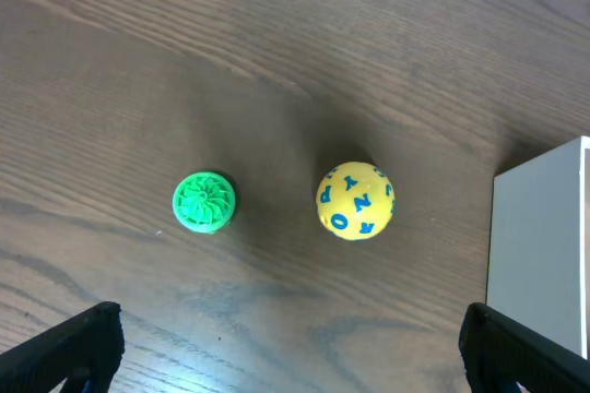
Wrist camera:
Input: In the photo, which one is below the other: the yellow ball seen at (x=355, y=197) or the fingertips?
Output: In the photo, the fingertips are below the yellow ball seen at (x=355, y=197).
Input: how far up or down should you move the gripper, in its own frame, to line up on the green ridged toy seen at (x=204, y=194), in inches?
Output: The TCP, moving up or down in the gripper's own frame to center on the green ridged toy seen at (x=204, y=194), needs to go 2.2 inches down.
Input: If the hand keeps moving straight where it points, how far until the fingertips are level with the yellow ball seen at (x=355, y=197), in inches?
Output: Estimated 6.7 inches.
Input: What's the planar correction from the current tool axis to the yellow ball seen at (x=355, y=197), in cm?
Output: The in-plane displacement from the gripper axis to the yellow ball seen at (x=355, y=197) amounts to 5.2 centimetres to the right and 4.7 centimetres down.
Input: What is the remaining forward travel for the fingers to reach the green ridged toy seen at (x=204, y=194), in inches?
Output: 7.7 inches ahead.
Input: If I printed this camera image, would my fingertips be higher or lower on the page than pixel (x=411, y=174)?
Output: The fingertips are lower in the camera image.
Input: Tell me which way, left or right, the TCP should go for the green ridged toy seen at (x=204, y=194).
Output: For the green ridged toy seen at (x=204, y=194), it's left.
